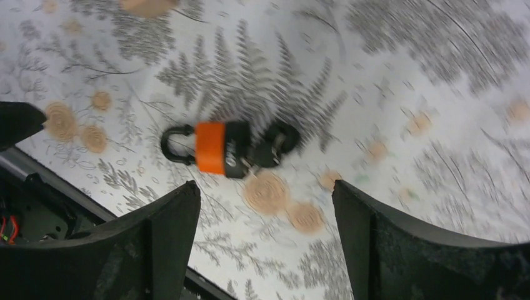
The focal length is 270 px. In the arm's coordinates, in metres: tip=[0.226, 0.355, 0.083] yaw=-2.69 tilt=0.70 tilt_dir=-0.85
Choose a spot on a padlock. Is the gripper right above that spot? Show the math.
Padlock: at (223, 142)
Going straight down, the gripper lands at: (286, 157)
Offset right in the image ≈ -0.045 m
Offset up in the image ≈ 0.014 m
Image right, in the arm's axes = (cos(yaw), sin(yaw)) = (cos(-2.69), sin(-2.69)) = (-0.900, -0.436)
Image up, in the arm's axes = (-sin(yaw), cos(yaw)) = (0.436, -0.900)
Move = offset right * image right + offset up * image up = -0.045 * (-0.900, -0.436) + 0.014 * (0.436, -0.900) = (0.047, 0.007) m
Target = tip + move = (0.226, 0.355) + (0.047, 0.007) = (0.273, 0.362) m
Distance to move = sqrt(0.047^2 + 0.007^2) = 0.048 m
Lined up (within 0.02 m)? 0.048 >= 0.02, so no
